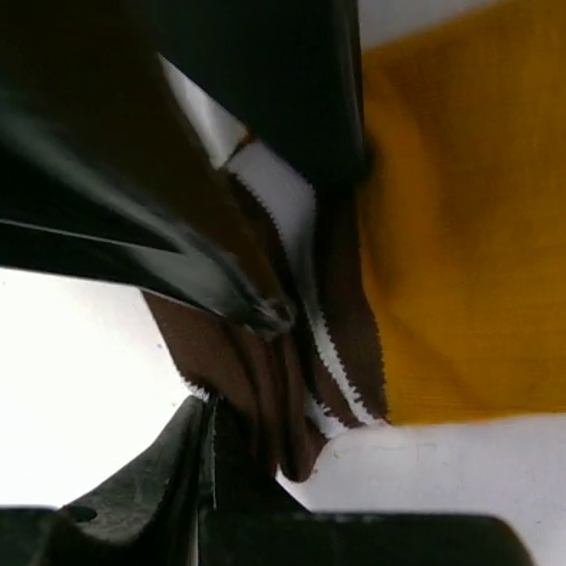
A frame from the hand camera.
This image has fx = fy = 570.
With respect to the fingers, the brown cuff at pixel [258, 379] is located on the right.
